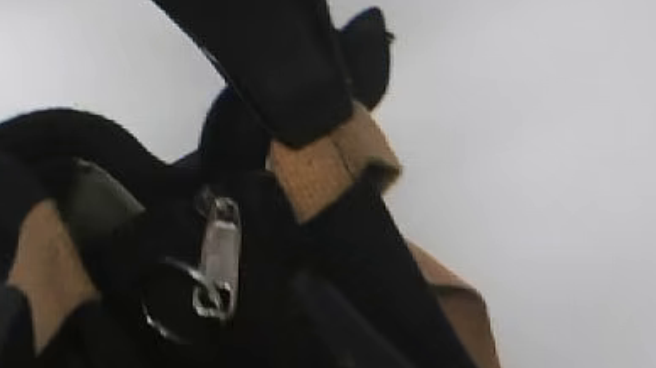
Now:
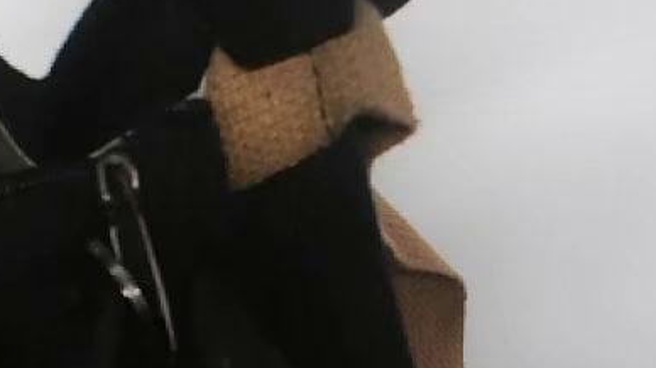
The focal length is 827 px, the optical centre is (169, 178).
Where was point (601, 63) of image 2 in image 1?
[548, 149]
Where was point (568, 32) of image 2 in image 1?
[519, 128]
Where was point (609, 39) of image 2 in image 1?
[552, 130]
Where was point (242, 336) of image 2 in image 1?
on the gripper
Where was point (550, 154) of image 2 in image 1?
[521, 224]
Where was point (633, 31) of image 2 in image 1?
[569, 122]
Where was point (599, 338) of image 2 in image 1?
out of view
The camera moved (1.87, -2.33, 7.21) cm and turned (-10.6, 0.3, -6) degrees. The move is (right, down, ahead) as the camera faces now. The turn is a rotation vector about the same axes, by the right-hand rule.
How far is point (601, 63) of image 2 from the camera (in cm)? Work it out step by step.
Same point in image 1: (548, 149)
Lens distortion: small
With the camera's turn undone = (548, 149) rotated by (10.6, -0.3, 6) degrees = (559, 34)
Parallax in x = 559 - 601 = -42 px
Pixels from centre = 559 - 169 = 390 px
Depth = (focal length × move right - pixels from centre × move ahead) / parallax = (827 × 1.87 - 390 × 7.21) / (-42) = (1546.49 - 2811.9) / (-42) = -1265.41 / (-42) = 30.1 cm
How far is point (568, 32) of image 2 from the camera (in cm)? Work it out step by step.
Same point in image 1: (519, 128)
Lens distortion: small
With the camera's turn undone = (519, 128) rotated by (10.6, -0.3, 6) degrees = (534, 10)
Parallax in x = 534 - 568 = -34 px
Pixels from centre = 534 - 169 = 365 px
Depth = (focal length × move right - pixels from centre × move ahead) / parallax = (827 × 1.87 - 365 × 7.21) / (-34) = (1546.49 - 2631.65) / (-34) = -1085.16 / (-34) = 31.9 cm
